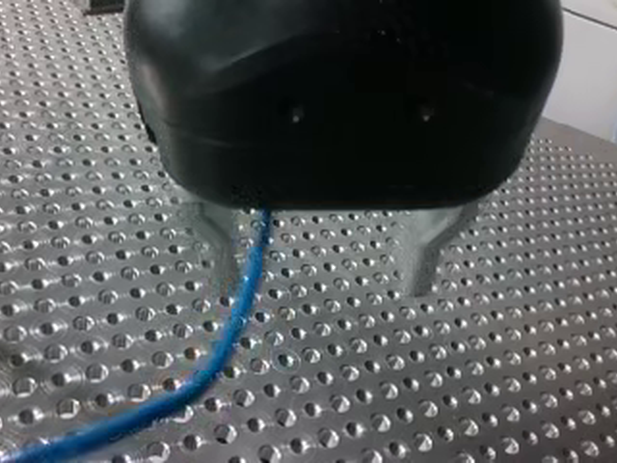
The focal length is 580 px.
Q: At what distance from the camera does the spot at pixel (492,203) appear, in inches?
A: 18.0 in.
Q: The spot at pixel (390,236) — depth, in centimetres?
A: 38.4 cm.
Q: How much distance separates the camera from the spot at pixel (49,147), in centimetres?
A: 35.3 cm.
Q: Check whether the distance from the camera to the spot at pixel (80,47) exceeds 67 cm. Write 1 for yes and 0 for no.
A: 0
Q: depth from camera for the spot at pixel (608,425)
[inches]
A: 12.1 in.
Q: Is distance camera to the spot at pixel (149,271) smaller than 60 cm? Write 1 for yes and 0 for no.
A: 1
